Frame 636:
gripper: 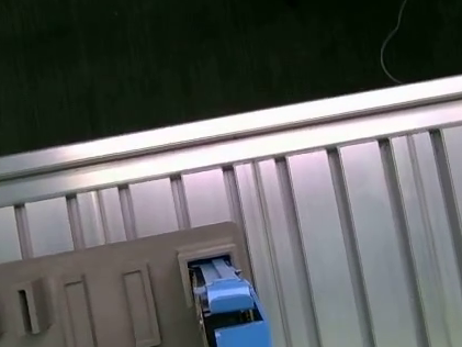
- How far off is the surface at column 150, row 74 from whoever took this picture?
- 109.6 centimeters
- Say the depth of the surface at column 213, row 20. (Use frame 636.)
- 113.1 centimeters
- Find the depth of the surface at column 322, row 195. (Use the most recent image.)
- 33.2 centimeters
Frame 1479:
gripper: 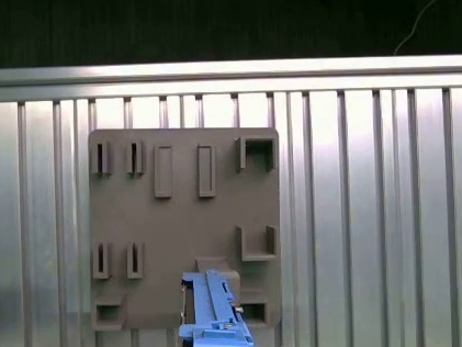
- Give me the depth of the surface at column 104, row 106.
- 47.3 centimeters
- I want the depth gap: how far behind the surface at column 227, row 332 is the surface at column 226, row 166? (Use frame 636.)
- 16.5 centimeters
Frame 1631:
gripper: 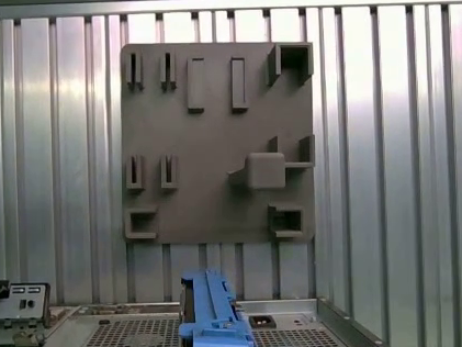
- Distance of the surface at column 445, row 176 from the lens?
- 50.6 centimeters
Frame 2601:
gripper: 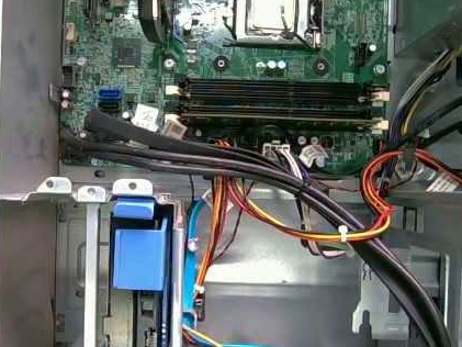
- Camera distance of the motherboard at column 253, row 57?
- 33.2 centimeters
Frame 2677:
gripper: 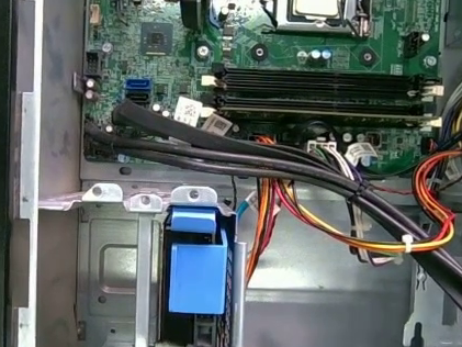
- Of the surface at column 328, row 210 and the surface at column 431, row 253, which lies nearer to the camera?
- the surface at column 431, row 253
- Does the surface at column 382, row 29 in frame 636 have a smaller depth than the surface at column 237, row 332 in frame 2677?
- no
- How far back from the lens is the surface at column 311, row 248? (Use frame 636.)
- 32.8 centimeters
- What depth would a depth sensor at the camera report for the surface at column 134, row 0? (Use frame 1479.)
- 130.3 centimeters
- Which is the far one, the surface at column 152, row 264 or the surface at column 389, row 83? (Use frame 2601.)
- the surface at column 389, row 83
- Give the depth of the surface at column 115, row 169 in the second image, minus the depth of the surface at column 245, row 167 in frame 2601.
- 19.9 centimeters
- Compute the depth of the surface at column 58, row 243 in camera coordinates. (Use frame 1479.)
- 46.0 centimeters
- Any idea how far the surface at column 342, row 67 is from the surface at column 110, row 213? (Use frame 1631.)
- 30.3 centimeters
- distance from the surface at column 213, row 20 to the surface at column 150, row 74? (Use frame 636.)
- 21.6 centimeters
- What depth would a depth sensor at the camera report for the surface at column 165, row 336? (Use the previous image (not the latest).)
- 19.2 centimeters
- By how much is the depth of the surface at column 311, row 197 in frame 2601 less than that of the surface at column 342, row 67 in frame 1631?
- 23.3 centimeters
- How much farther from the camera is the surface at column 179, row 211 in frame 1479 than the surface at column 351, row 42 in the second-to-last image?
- 12.7 centimeters
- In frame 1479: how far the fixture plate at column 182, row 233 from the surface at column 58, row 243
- 13.8 centimeters
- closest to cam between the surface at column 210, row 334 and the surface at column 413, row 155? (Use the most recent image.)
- the surface at column 210, row 334
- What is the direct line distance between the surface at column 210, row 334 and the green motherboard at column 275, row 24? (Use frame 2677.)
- 21.6 centimeters
